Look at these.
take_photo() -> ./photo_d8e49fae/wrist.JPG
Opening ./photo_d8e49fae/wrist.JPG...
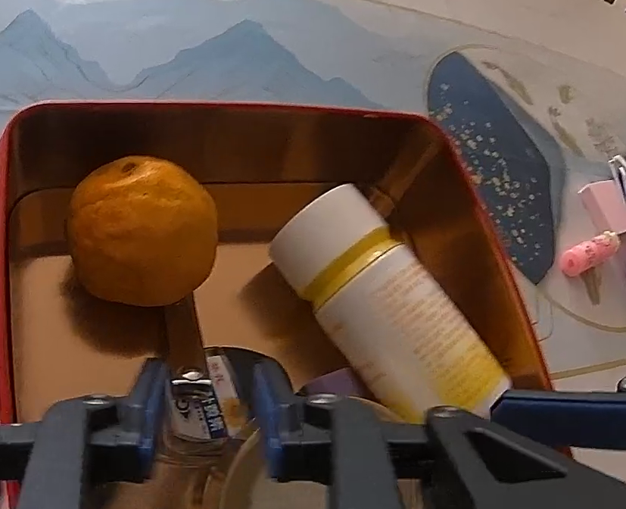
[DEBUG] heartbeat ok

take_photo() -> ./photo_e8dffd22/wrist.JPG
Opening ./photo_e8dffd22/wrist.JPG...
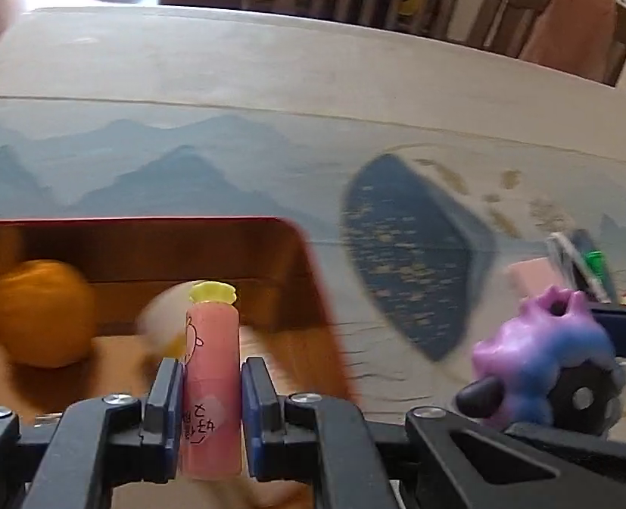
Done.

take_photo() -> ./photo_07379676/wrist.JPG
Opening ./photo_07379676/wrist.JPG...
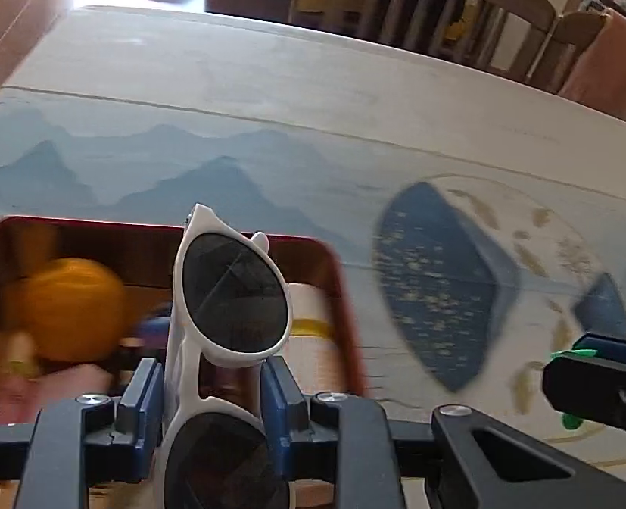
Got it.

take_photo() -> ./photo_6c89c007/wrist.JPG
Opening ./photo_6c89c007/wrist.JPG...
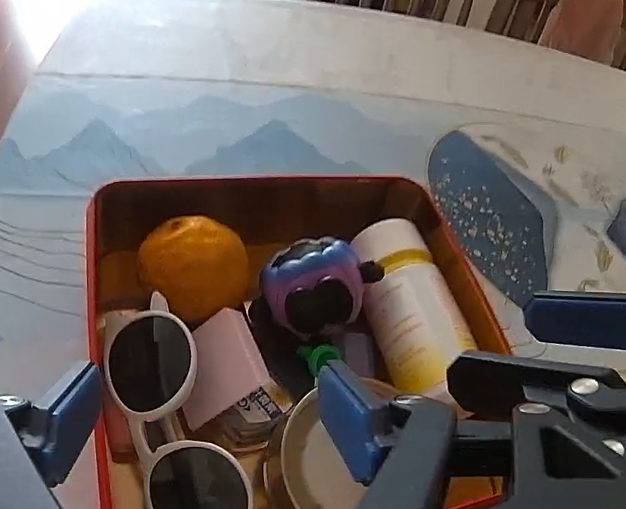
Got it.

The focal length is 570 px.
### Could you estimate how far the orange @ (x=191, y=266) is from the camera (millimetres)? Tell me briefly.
From the lens, the orange @ (x=191, y=266) is about 249 mm away.

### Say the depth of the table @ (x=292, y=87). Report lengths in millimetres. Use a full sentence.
Along the camera's viewing axis, the table @ (x=292, y=87) is 472 mm out.

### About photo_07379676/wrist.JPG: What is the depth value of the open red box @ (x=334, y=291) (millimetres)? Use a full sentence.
The open red box @ (x=334, y=291) lies at roughly 297 mm from the camera.

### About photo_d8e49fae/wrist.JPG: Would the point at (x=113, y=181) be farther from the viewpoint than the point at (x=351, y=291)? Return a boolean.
False

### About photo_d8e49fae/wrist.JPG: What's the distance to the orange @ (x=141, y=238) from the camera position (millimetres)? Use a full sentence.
Seen from the camera, the orange @ (x=141, y=238) lies at a depth of 174 mm.

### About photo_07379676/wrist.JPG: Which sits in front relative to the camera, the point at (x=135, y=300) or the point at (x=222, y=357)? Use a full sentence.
Depth-wise, of the point at (x=135, y=300) and the point at (x=222, y=357), the nearer is the point at (x=222, y=357).

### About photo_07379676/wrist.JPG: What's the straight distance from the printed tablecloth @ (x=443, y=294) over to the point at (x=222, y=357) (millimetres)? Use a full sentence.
The distance from the printed tablecloth @ (x=443, y=294) to the point at (x=222, y=357) is 271 mm.

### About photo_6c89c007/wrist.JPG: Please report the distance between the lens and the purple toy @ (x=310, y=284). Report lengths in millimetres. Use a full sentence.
From the look of it, the purple toy @ (x=310, y=284) is 263 mm from the camera.

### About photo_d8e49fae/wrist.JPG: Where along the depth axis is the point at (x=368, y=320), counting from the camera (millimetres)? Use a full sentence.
The photo places the point at (x=368, y=320) at a depth of 201 mm.

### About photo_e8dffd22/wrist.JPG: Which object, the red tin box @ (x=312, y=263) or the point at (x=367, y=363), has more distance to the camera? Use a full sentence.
Of the red tin box @ (x=312, y=263) and the point at (x=367, y=363), the more distant from the viewpoint is the point at (x=367, y=363).

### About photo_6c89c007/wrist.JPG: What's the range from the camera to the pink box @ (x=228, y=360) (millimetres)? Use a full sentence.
In camera coordinates, the pink box @ (x=228, y=360) has a depth of 241 mm.

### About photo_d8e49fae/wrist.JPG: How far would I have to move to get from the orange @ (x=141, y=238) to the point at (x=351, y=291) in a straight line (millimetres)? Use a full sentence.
A string stretched from the orange @ (x=141, y=238) to the point at (x=351, y=291) would measure 76 mm.

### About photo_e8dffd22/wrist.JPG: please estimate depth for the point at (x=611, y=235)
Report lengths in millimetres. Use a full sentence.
The range from the camera to the point at (x=611, y=235) is 485 mm.

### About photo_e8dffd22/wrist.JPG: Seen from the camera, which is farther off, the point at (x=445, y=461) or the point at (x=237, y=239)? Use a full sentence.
Seen from the camera, of the point at (x=445, y=461) and the point at (x=237, y=239) the further one is the point at (x=237, y=239).

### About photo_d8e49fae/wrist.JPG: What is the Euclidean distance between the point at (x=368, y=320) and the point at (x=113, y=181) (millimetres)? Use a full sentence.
The point at (x=368, y=320) and the point at (x=113, y=181) are 100 mm apart.

